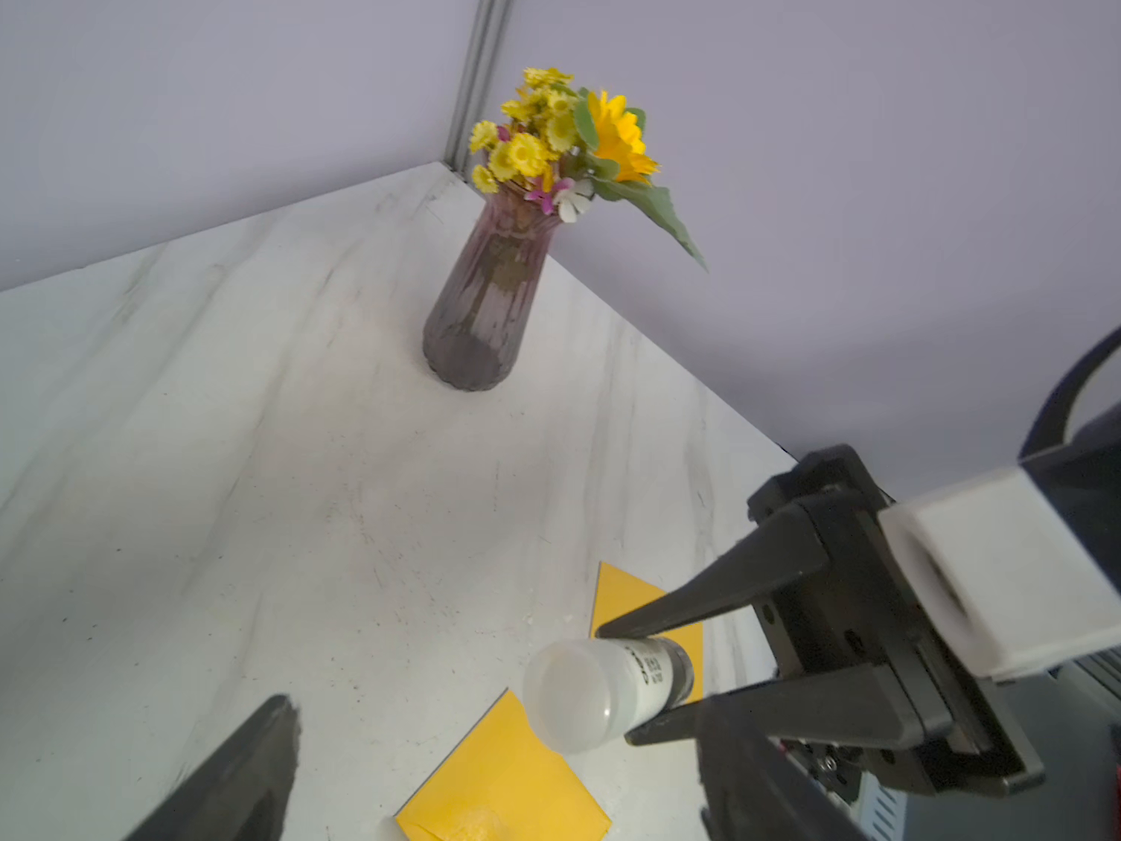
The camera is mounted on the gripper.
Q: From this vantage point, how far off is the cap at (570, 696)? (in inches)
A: Roughly 5.2in.
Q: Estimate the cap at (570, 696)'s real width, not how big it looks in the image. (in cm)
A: Probably around 2.4cm.
